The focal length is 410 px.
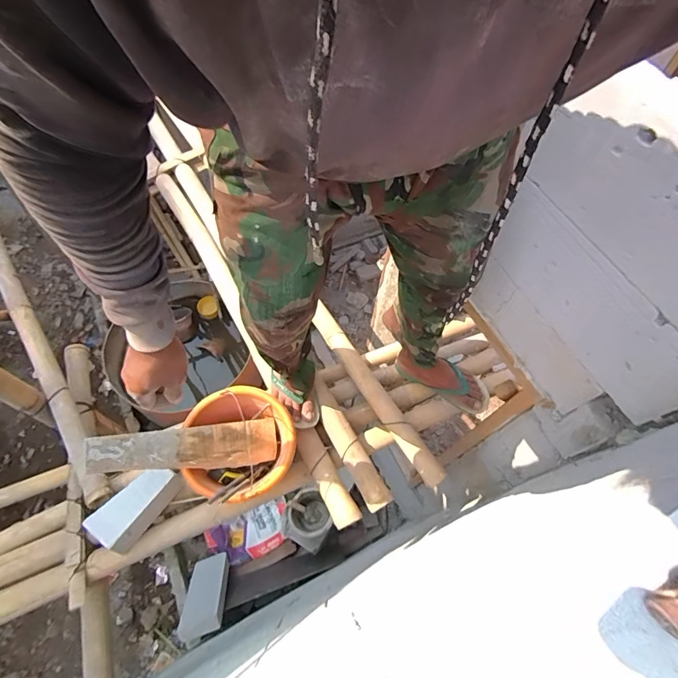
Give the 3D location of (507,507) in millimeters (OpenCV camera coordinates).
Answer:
(475, 475, 1162)

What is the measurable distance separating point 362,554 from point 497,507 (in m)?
1.747

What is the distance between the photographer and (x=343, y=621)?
118.1cm

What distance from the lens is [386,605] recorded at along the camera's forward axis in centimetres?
120.4

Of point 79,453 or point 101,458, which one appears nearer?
point 101,458

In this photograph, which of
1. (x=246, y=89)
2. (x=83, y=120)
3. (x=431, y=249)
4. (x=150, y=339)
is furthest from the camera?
(x=431, y=249)

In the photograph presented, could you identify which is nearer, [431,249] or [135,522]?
[431,249]

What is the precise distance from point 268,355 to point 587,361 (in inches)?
25.37

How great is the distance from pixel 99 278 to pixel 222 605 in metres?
2.499

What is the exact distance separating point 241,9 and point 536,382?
943 mm

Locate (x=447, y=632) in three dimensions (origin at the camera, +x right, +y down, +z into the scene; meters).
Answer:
(0.296, 0.799, 1.123)

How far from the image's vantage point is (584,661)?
0.867 m

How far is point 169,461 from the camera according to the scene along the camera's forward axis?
0.890 meters

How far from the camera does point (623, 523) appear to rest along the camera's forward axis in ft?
3.093

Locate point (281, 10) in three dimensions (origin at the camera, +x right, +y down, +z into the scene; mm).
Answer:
(-27, -154, 193)

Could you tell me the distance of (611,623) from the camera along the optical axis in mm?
274

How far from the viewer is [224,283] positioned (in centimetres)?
138.9

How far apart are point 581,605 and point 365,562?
186.2 cm

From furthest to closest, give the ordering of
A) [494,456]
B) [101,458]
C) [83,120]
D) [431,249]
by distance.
[494,456] > [101,458] > [431,249] > [83,120]

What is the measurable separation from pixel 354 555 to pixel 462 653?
1669 mm

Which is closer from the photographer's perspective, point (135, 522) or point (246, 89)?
point (246, 89)

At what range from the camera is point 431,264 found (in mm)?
734

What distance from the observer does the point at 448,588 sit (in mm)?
1172
